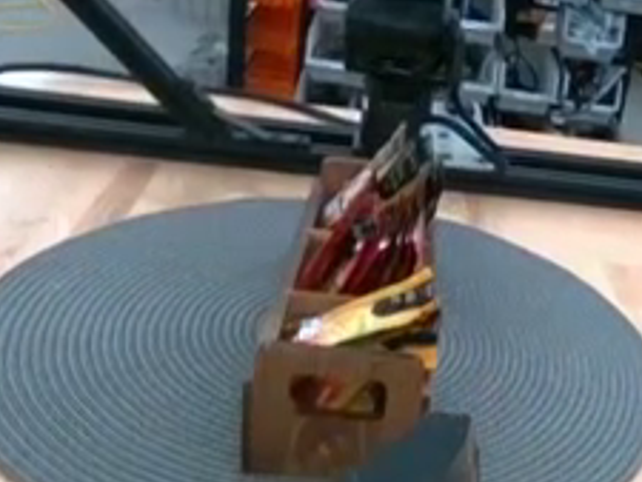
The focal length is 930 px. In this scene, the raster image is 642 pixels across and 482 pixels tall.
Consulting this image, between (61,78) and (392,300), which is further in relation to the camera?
(61,78)

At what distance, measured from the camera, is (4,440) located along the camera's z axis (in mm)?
437

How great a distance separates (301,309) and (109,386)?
0.104 m

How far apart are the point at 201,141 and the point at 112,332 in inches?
10.17

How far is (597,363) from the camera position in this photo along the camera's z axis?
0.516m

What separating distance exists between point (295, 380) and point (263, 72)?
2.161m

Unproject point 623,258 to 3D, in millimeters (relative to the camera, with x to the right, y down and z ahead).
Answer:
(220, 12, 650)

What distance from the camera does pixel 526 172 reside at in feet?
2.458

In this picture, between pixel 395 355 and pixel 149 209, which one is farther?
pixel 149 209

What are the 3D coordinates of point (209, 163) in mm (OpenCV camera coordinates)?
(-78, -57, 738)

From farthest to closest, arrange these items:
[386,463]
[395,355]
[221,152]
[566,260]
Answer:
[221,152] > [566,260] > [395,355] > [386,463]

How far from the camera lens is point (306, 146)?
739 millimetres

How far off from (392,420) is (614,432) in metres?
0.128

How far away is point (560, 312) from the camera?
22.31 inches

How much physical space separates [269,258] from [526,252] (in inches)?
6.95

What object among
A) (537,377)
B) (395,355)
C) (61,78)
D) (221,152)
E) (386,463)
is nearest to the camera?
(386,463)

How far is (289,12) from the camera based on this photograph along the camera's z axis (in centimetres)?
240.9

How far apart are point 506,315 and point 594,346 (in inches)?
2.30

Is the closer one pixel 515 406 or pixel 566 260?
pixel 515 406

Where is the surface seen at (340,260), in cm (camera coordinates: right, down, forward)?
(1.2, 1.0, 49.0)

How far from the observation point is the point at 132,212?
655mm

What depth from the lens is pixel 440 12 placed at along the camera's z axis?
2.255 feet

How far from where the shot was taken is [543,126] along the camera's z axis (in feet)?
6.863
